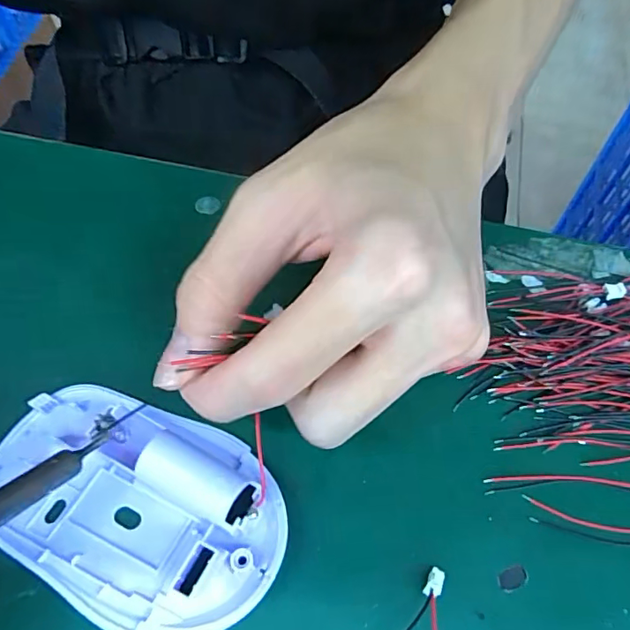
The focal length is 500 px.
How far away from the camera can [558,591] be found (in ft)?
0.472

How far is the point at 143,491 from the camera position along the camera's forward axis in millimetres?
161

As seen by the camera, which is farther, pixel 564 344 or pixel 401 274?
pixel 564 344

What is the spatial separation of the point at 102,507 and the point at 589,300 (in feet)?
0.642

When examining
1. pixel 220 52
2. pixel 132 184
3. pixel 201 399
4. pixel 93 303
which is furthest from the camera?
pixel 220 52

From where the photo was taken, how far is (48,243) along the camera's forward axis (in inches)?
8.92

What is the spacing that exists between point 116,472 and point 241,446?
4.0 centimetres

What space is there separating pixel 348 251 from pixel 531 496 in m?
0.107

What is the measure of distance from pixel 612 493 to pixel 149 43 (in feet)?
1.088

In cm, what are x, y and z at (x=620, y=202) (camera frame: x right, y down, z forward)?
(47.2, -17.1, 75.7)

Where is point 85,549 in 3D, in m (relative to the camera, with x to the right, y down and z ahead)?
(-0.069, 0.071, 0.152)

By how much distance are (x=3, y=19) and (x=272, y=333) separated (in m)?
0.845

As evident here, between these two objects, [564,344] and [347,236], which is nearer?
[347,236]

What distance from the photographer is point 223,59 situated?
31.4 cm

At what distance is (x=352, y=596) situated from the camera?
0.146 m

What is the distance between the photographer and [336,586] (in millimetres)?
148

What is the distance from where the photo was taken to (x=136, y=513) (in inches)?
6.24

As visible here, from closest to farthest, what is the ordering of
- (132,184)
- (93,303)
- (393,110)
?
(393,110) → (93,303) → (132,184)

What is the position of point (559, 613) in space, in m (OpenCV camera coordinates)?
(0.075, 0.092, 0.140)

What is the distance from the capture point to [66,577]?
5.78 inches

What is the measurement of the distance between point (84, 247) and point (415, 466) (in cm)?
16.0

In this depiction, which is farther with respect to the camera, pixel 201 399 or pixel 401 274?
pixel 201 399

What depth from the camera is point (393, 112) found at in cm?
16.4
